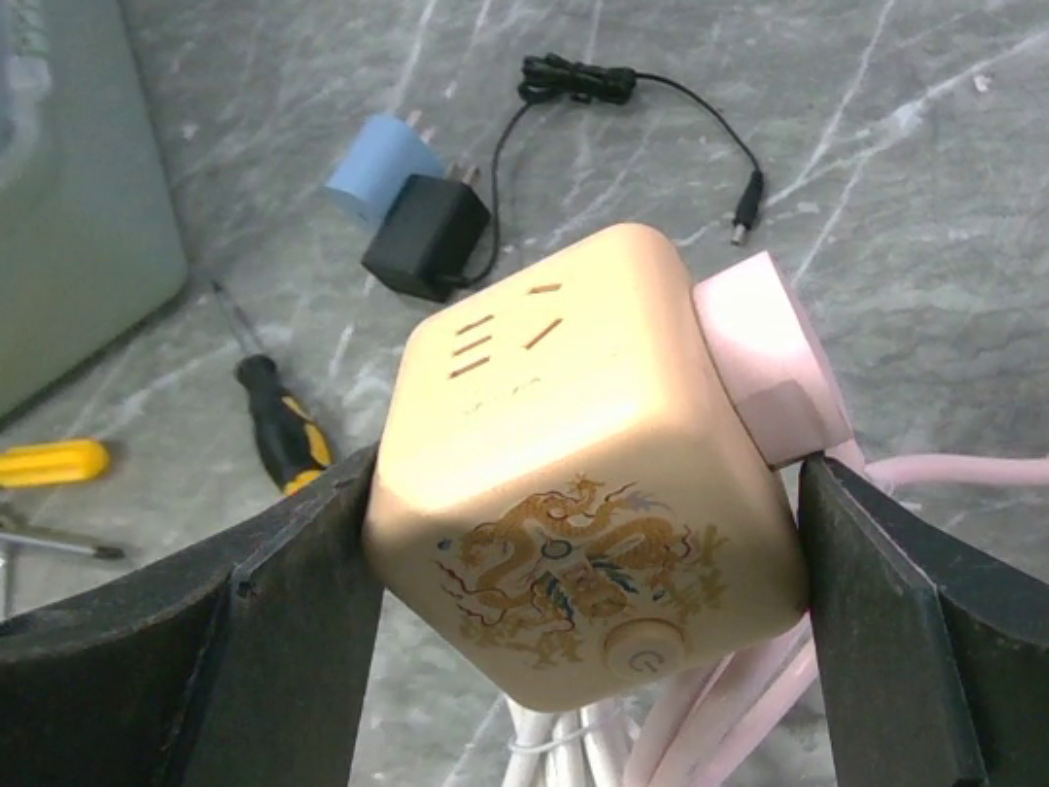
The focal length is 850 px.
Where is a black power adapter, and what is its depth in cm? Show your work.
Pixel: (426, 239)
Edges: (409, 293), (444, 178)
Apparent span = sqrt((444 - 409)^2 + (293 - 178)^2) = 120 px
True span ≈ 5.3 cm
Depth = focal length * true span / apparent span = 850 * 5.3 / 120 = 37.5 cm
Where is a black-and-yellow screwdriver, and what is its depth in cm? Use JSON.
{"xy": [294, 449], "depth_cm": 33.5}
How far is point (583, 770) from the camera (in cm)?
22.3
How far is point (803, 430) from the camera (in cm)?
13.3
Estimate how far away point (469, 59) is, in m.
0.445
